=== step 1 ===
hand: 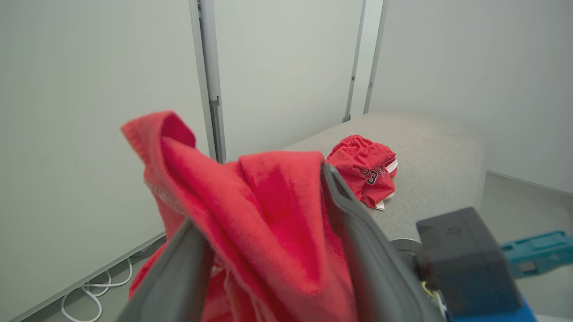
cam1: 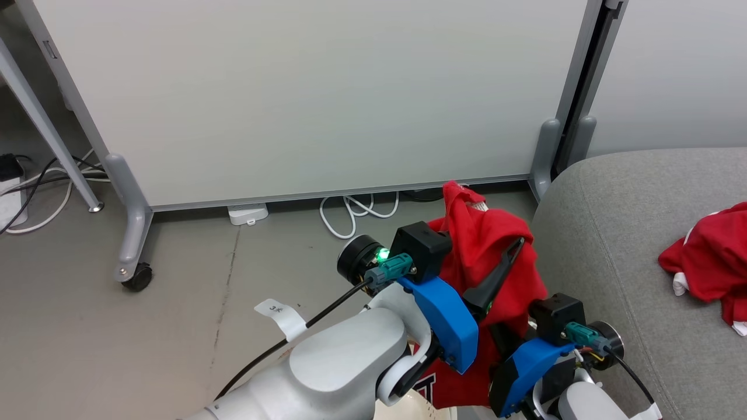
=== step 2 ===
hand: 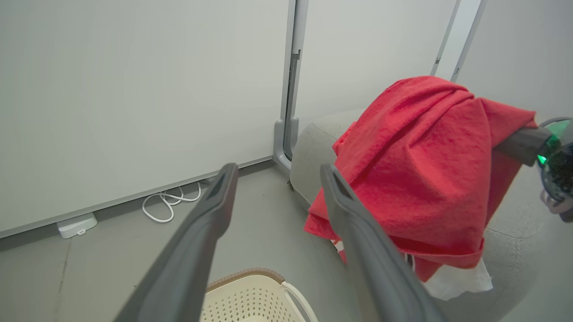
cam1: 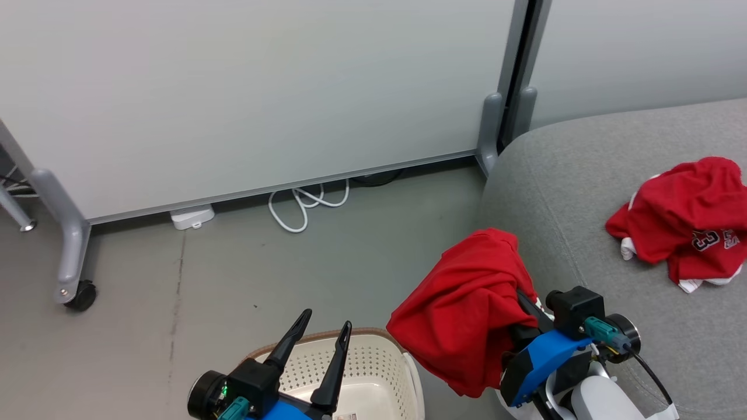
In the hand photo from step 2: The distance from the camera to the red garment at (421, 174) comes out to 5.5 inches.
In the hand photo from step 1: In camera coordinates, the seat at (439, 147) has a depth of 28.7 inches.
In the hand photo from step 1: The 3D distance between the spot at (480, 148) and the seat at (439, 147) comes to 9.7 inches.
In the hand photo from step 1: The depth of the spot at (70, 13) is 16.6 inches.
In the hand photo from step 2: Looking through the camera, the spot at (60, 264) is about 21.3 inches away.
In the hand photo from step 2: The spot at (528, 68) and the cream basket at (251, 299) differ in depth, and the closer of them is the cream basket at (251, 299).
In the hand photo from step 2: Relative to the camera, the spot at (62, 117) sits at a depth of 19.7 inches.
